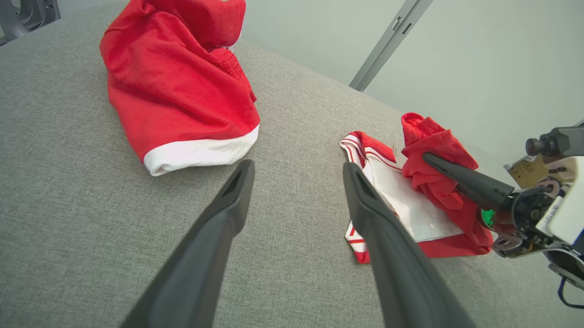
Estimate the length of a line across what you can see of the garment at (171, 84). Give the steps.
Physical size ~ 12.1 cm
Edge pixels: (108, 92), (244, 75)
Size in pixels = sqrt((244 - 108)**2 + (92 - 75)**2) = 137 px
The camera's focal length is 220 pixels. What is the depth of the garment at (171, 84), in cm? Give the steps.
Depth = focal length * physical size / size in pixels = 220 * 12.1 / 137 = 19.4 cm
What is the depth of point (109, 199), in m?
0.16
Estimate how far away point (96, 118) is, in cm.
18.7
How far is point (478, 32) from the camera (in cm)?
60.6
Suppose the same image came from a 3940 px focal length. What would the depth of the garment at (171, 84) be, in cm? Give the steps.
Depth = focal length * physical size / size in pixels = 3940 * 12.1 / 137 = 348.0 cm
